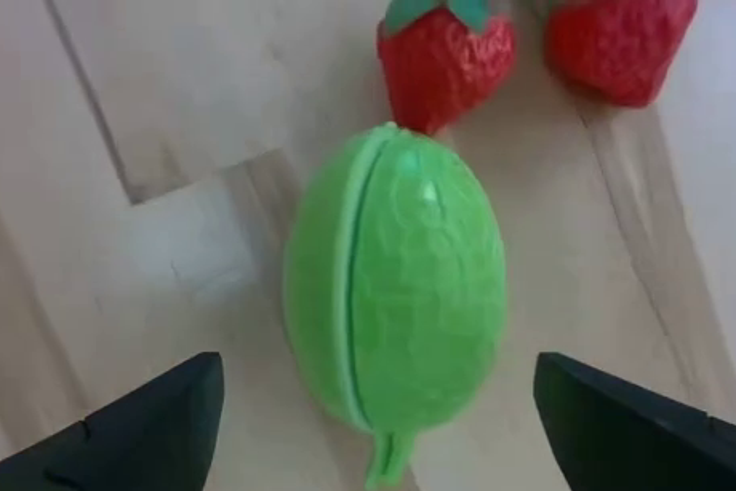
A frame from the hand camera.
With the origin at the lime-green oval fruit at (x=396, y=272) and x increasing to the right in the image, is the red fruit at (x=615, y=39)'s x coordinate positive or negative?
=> positive
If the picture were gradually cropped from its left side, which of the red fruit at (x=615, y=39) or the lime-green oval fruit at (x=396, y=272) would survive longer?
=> the red fruit
